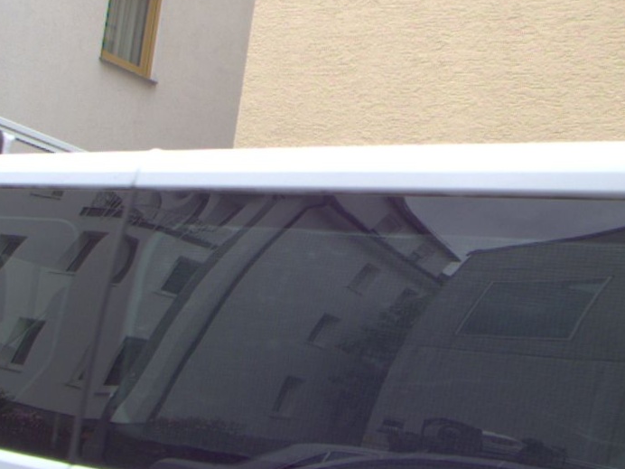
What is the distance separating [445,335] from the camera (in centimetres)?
146

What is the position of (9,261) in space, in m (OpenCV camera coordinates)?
(-0.73, 0.07, 2.19)

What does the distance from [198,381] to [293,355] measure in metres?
0.21

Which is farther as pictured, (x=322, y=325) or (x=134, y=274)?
(x=134, y=274)

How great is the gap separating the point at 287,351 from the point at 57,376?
0.63 meters

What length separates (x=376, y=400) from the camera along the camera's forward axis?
1543mm

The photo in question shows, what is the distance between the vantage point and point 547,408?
4.31ft

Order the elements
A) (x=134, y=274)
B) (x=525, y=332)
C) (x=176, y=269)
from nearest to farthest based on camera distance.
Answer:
(x=525, y=332), (x=176, y=269), (x=134, y=274)

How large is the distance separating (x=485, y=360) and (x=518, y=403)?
0.09 metres

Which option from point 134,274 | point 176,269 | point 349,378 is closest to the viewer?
point 349,378

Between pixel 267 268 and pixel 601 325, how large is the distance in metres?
0.63

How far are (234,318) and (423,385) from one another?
0.42 meters

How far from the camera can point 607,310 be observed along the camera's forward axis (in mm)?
1352

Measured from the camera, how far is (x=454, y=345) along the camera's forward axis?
1.43 metres

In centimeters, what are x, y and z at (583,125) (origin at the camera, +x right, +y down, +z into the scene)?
(39, -15, 129)

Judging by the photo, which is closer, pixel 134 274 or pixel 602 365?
pixel 602 365

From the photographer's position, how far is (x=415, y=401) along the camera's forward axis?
158cm

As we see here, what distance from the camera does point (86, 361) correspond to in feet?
6.10

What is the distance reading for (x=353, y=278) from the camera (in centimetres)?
163

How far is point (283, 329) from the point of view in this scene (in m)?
1.69

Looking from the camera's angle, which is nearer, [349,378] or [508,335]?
[508,335]

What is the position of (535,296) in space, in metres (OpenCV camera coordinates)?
(0.35, 0.10, 1.40)

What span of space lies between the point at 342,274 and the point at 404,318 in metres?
0.19
